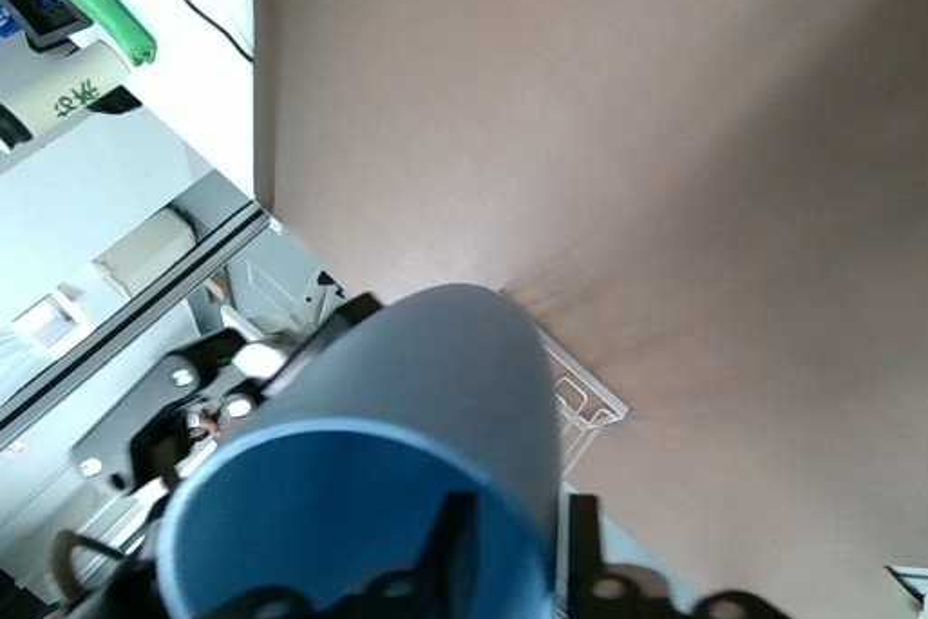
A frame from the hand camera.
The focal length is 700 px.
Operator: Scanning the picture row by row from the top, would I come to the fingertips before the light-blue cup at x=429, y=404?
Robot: No.
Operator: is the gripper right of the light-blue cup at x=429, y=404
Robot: Yes.
